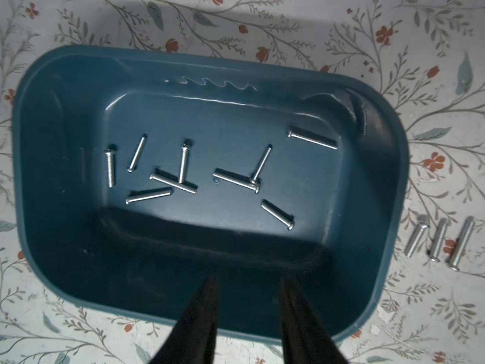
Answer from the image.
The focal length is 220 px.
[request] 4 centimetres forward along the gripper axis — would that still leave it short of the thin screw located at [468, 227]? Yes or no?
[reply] yes
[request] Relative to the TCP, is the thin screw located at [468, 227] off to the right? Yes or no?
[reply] yes
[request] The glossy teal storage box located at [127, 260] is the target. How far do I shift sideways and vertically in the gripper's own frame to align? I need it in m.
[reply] Aligning the claw with the glossy teal storage box located at [127, 260] in the gripper's frame takes 0.112 metres to the left and 0.076 metres down.
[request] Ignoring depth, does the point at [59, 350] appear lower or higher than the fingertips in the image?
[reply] In the image, the point at [59, 350] appears lower than the fingertips.
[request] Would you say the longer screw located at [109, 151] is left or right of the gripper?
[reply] Left!
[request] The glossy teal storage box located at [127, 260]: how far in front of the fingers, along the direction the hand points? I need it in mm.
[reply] The glossy teal storage box located at [127, 260]: 78 millimetres.
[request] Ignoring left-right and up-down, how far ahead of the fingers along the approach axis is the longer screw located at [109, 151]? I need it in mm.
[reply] 122 millimetres forward.
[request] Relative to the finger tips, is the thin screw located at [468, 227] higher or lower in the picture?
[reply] The thin screw located at [468, 227] is higher in the picture.
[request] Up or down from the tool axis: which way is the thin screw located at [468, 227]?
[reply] In the end effector's frame, pointing straight at the thin screw located at [468, 227] requires the gripper to move down.
